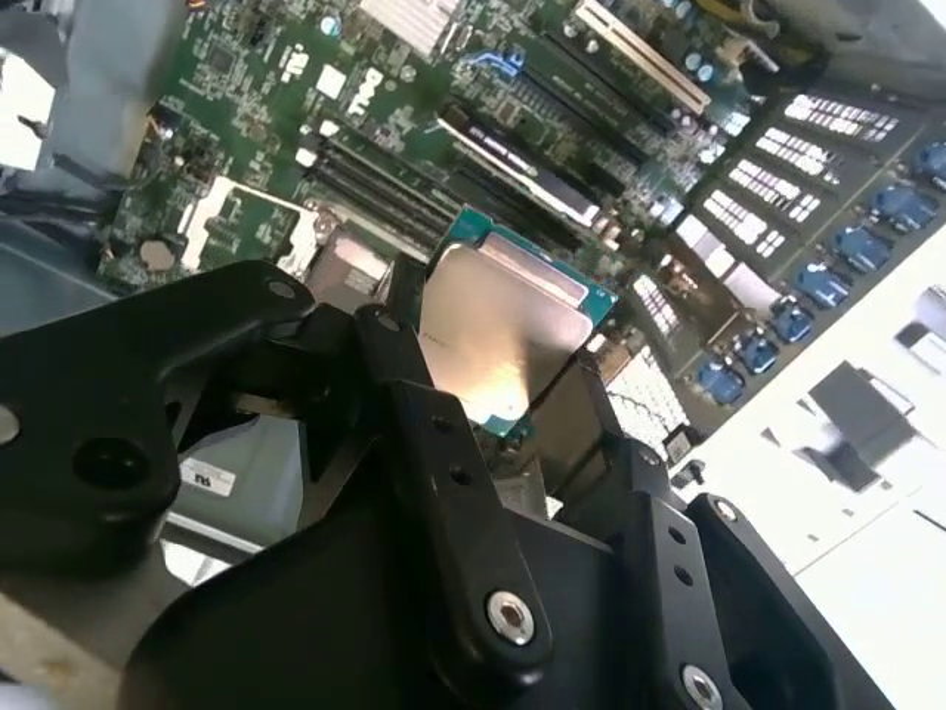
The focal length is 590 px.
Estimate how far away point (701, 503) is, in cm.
11.2
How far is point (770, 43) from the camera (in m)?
0.277
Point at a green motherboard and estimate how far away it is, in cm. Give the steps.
Position in the image: (300, 107)
Edges: (144, 144), (723, 146)
Apparent size = √((723 - 144)² + (146 - 144)²) = 579 px
Real size ≈ 33.1 cm
Distance = focal length × real size / apparent size = 590 × 33.1 / 579 = 33.7 cm
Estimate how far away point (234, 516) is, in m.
0.309
